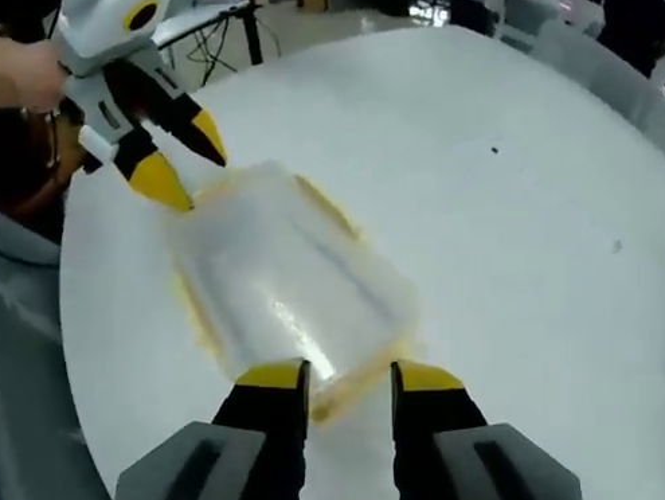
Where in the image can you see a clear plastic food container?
(288, 280)

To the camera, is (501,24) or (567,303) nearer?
(567,303)

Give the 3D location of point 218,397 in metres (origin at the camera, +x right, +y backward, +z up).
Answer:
(-0.089, -0.186, -0.114)

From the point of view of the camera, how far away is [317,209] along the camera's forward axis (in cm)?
27.3

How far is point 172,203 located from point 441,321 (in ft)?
0.692

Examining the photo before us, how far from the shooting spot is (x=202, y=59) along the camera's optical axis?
0.744 m

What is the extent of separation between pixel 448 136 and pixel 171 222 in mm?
352

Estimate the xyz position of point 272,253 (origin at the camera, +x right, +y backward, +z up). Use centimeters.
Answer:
(-5.4, -25.1, -0.3)

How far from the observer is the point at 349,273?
0.234 m

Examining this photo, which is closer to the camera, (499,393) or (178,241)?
(499,393)

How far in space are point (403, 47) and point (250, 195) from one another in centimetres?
52.8

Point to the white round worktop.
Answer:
[536, 221]

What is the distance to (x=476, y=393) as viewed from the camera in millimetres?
172

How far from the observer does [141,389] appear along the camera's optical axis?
18.8 centimetres

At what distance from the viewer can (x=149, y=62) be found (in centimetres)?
15.0

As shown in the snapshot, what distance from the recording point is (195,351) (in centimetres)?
20.7

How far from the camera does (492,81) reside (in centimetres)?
42.0

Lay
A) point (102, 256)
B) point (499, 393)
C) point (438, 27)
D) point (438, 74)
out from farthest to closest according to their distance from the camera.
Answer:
point (438, 27) > point (438, 74) > point (102, 256) > point (499, 393)

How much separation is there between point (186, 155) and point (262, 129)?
0.382 ft
